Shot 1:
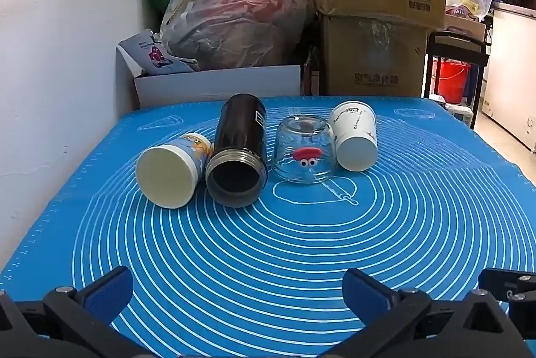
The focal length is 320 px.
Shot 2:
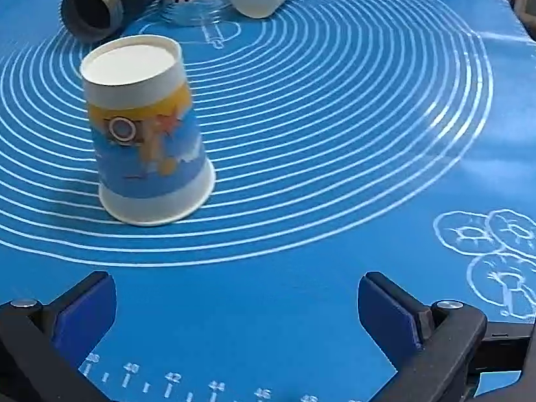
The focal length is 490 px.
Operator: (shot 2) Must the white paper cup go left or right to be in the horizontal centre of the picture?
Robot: Right
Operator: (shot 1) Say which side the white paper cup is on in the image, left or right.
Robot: Right
